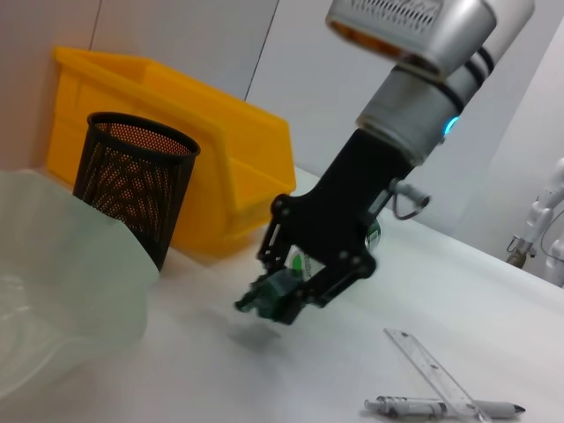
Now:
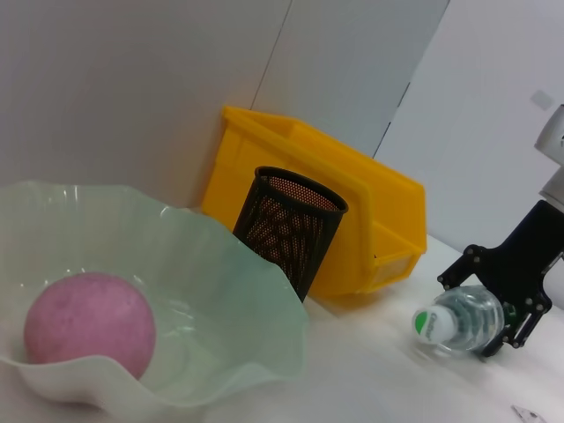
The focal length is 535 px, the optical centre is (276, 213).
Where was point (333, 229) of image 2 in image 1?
[185, 175]
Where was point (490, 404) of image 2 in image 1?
[362, 330]
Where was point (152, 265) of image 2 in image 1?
out of view
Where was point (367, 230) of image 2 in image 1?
[226, 172]
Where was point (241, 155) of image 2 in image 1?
[82, 102]
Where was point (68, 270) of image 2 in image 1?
out of view
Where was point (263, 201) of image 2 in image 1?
[99, 151]
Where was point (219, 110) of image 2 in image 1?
[49, 52]
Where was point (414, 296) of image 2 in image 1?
hidden
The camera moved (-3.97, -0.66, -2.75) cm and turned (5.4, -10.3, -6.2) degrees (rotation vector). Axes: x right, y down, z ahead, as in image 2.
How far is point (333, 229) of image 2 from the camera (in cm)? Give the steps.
In image 1: (185, 175)
Lens distortion: small
Corrected for the turn = (185, 175) rotated by (-5.4, 10.3, 6.2) degrees = (284, 221)
Shift in x = 284 - 333 = -49 px
Pixels from centre = 284 - 276 = 8 px
Depth = (focal length · move right - pixels from centre · move ahead) / shift = (535 · (-3.97) - 8 · (-2.75)) / (-49) = (-2123.95 - (-22)) / (-49) = -2101.95 / (-49) = 42.9 cm
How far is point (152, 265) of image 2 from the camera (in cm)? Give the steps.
In image 1: out of view, so can't triangulate
Depth by eye ≈ 41.3 cm
